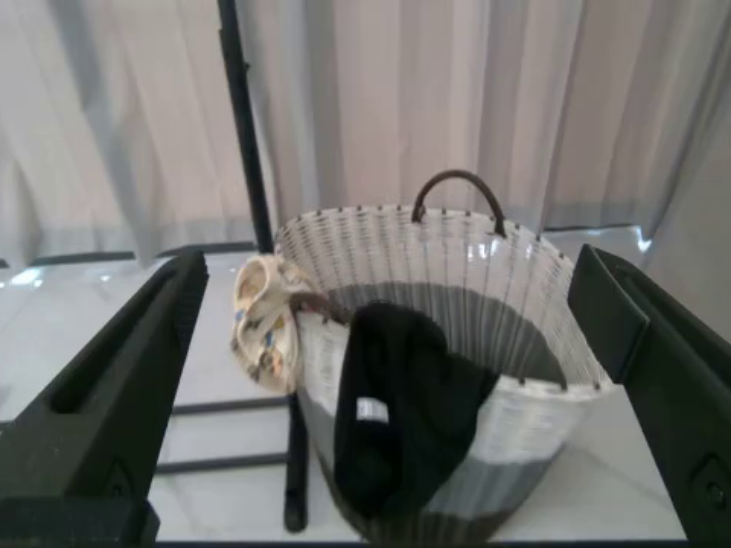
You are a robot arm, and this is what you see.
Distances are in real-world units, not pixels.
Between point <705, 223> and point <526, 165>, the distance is 50.1 cm.
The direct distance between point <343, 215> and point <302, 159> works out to 58.6 cm.
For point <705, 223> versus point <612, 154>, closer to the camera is point <705, 223>.
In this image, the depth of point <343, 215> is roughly 82.9 cm.
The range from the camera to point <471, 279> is 81.5 cm.
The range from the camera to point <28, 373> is 113.6 cm.
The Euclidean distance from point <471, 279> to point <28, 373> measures 105.3 cm.
